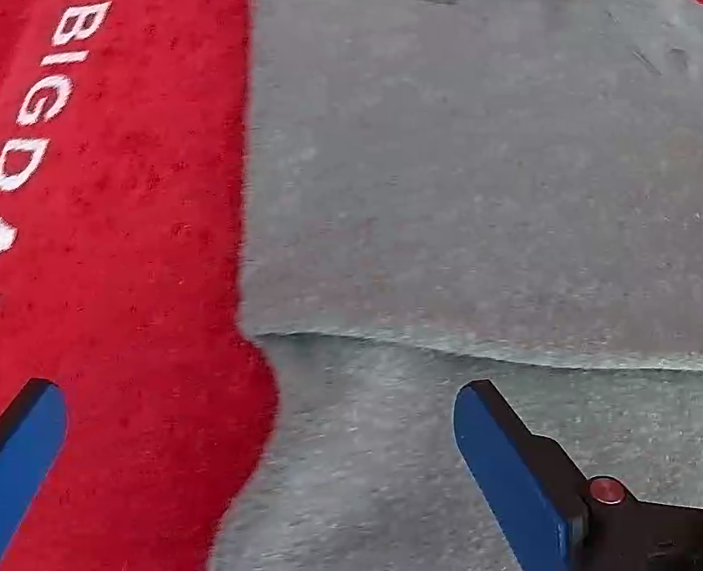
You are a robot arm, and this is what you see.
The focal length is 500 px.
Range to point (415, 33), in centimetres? 17.7 cm.
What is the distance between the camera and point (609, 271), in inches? 6.3 in.
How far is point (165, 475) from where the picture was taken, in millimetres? 149 mm.
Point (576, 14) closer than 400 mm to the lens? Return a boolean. True
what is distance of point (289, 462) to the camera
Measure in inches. 5.4 in.
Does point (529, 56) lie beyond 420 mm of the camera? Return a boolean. False
